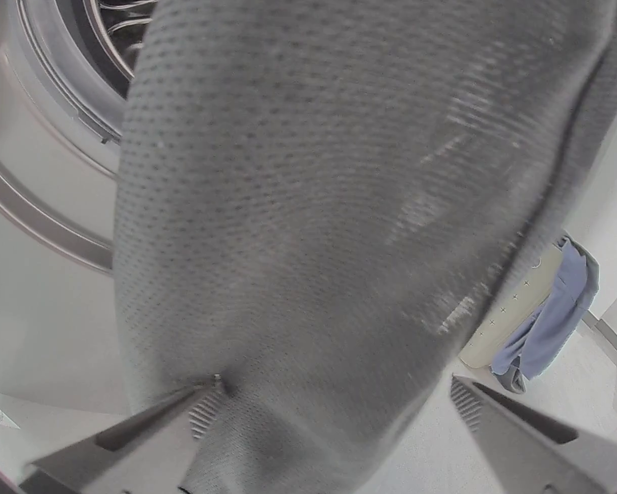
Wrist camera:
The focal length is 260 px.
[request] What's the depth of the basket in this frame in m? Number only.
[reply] 0.429
